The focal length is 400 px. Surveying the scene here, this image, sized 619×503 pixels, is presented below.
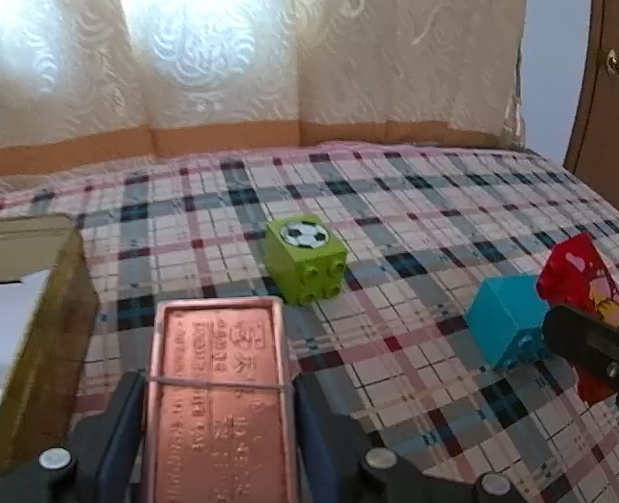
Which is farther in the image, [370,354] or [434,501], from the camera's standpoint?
[370,354]

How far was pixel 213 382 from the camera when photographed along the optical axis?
105 millimetres

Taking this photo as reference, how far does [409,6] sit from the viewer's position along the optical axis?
343 millimetres

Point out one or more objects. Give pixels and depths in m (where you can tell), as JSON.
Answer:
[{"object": "open gold tin box", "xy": [47, 333], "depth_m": 0.124}, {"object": "flat copper-coloured embossed tin", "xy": [218, 414], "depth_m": 0.099}, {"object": "patterned curtain", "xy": [99, 32], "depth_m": 0.252}, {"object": "red brick", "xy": [578, 274]}]

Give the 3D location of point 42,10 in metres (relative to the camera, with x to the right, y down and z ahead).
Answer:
(-0.193, -0.199, 0.219)

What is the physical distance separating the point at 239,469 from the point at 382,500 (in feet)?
0.128

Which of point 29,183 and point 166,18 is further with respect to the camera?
point 29,183

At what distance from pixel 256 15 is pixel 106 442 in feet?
1.087

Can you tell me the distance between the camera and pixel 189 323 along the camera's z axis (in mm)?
119

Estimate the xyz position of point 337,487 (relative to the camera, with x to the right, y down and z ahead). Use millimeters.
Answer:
(8, 47, 71)

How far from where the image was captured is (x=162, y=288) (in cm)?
21.3

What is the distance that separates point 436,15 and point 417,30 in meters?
0.030

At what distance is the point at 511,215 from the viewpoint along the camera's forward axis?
13.39 inches

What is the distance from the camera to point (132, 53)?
0.282 metres

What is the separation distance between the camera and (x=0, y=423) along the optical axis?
3.27 inches

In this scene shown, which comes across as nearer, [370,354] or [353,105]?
[370,354]

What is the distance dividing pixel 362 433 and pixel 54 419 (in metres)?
0.115

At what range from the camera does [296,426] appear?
103mm
